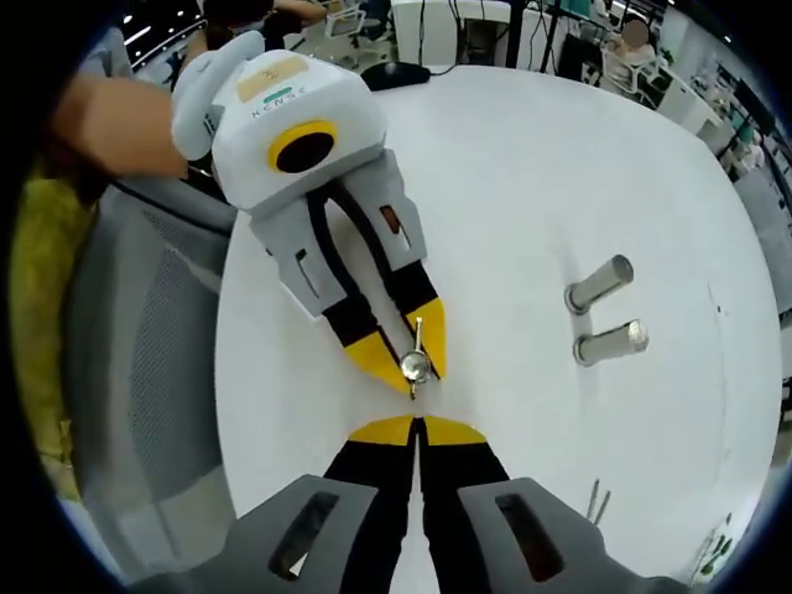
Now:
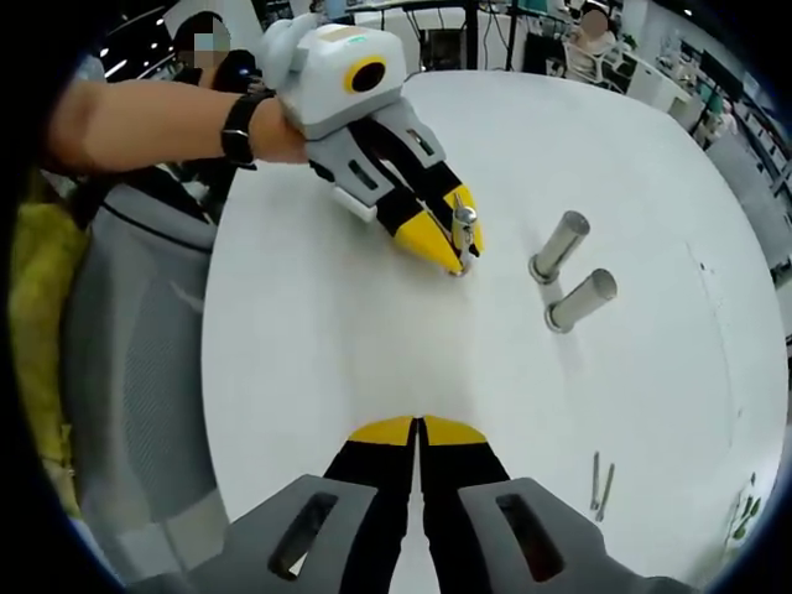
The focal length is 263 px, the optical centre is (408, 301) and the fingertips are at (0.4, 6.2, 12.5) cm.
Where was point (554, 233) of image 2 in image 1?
[597, 273]
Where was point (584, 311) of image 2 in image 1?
[614, 354]
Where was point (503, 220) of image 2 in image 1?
[543, 243]
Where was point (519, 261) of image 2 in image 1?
[555, 288]
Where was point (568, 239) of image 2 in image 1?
[611, 283]
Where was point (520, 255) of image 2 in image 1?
[557, 282]
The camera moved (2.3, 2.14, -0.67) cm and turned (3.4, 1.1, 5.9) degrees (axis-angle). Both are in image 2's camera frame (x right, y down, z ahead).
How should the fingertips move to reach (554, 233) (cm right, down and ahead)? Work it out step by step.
Same point in image 1: (597, 273)
Lens distortion: noticeable, but triangulation still works here
Without the rotation = (597, 273) rotated by (-3.4, -1.1, -5.9) degrees = (585, 270)
Shift in y = 270 - 233 = 37 px
Pixels from centre = 270 - 301 = -31 px
Depth = (focal length * move down - pixels from centre * move ahead) / shift = (263 * 2.14 - (-31) * (-0.67)) / 37 = (562.82 - 20.77) / 37 = 542.05 / 37 = 14.6 cm
Right of the camera: about 9.4 cm
Down from the camera: about -4.3 cm
From the fingertips = (right, down, depth) - fingertips = (9.4, -4.3, 14.6) - (0.4, 6.2, 12.5) = (9.0, -10.5, 2.1) cm
If I closed now, would that point be between the fingertips? no
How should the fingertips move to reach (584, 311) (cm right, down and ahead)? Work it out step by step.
Same point in image 1: (614, 354)
Lens distortion: too large to triangulate
Depth: about 13.2 cm
Right of the camera: about 10.5 cm
Down from the camera: about 0.6 cm
From the fingertips = (right, down, depth) - fingertips = (10.5, 0.6, 13.2) - (0.4, 6.2, 12.5) = (10.1, -5.6, 0.7) cm
If I closed now, would that point be between the fingertips? no
